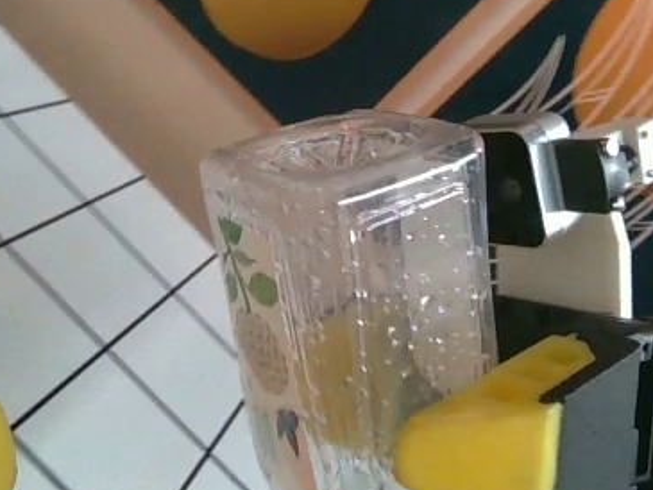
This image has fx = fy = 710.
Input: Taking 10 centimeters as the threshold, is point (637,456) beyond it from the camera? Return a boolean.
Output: true
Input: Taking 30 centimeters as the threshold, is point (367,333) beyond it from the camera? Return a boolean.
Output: false
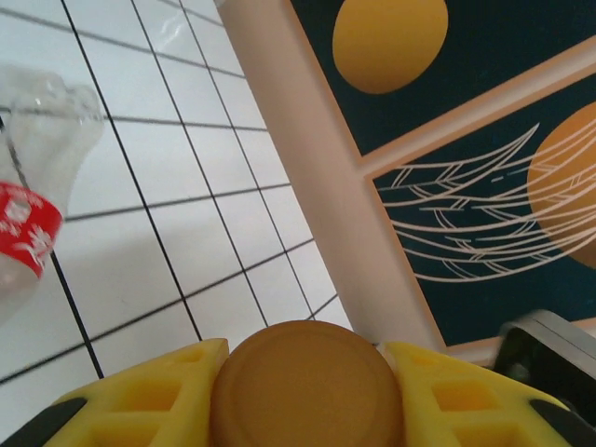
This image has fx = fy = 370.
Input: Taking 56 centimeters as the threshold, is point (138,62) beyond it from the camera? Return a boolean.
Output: false
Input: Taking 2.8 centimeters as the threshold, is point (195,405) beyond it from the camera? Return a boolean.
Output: true
